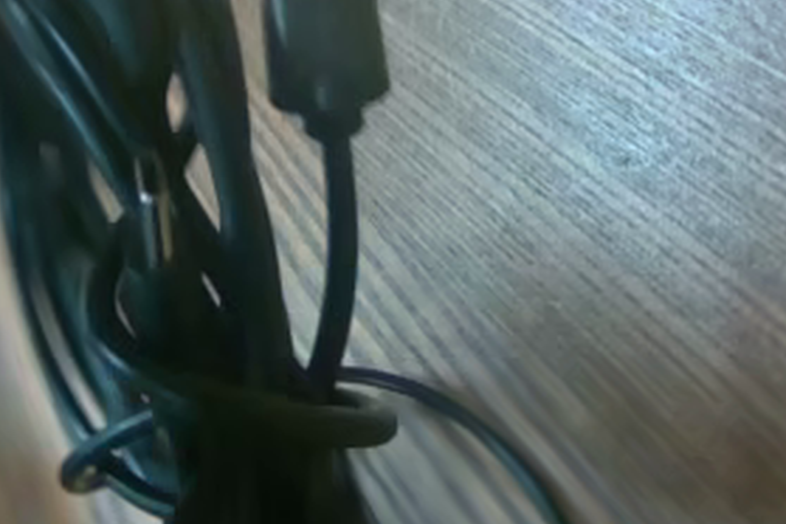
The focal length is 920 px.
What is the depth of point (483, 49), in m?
0.212
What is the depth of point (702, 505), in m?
0.152
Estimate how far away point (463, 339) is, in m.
0.192
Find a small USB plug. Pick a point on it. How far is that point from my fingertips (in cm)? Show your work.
Where the fingertips would meet: pixel (276, 476), depth ≈ 9.5 cm
Small USB plug: pixel (322, 15), depth ≈ 11.1 cm
Forward = object depth − fingertip depth = 11.1 − 9.5 = 1.6 cm
Right of the fingertips ≈ 0.6 cm
Down from the fingertips ≈ -5.0 cm
Total distance = √(forward² + right² + down²) = √(1.6² + 0.6² + (-5.0)²) = 5.3 cm
